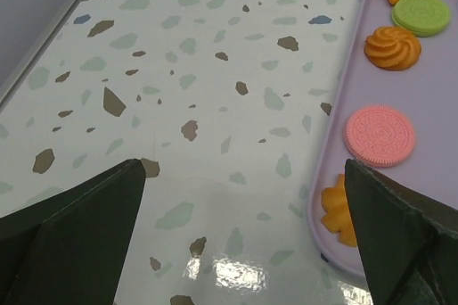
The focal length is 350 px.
The straight-line distance between the gripper tips and the orange swirl is 16.6 centimetres.
The TCP must translate sideways to align with the pink round at [380, 132], by 8.4 centimetres right.
The approach depth from the fingertips to the green round at [423, 15] is about 16.3 centimetres.
Horizontally, the green round at [423, 15] is offset from the gripper to the right.
Measured from the camera, the pink round at [380, 132] is 22.3 centimetres away.
